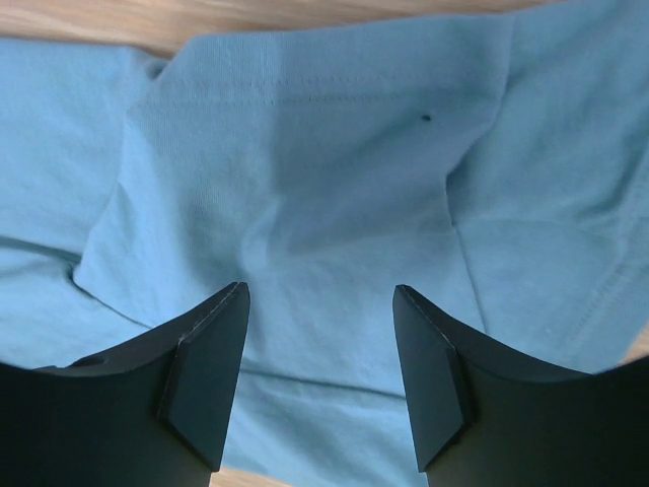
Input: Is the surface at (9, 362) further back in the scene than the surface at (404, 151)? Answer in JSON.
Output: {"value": true}
